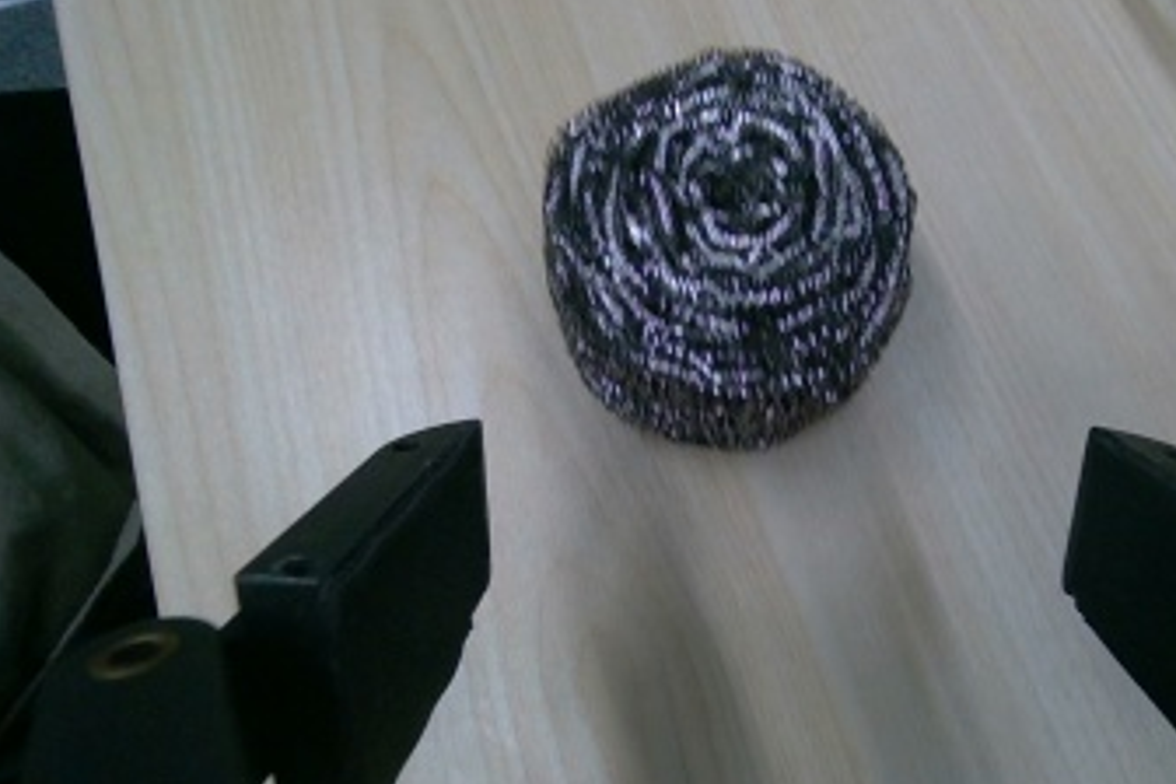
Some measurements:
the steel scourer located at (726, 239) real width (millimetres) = 53
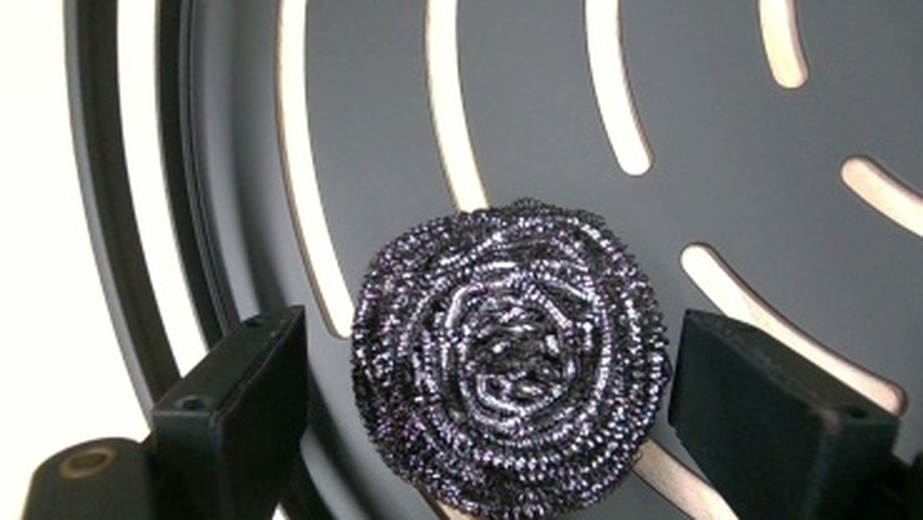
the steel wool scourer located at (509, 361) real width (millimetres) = 54
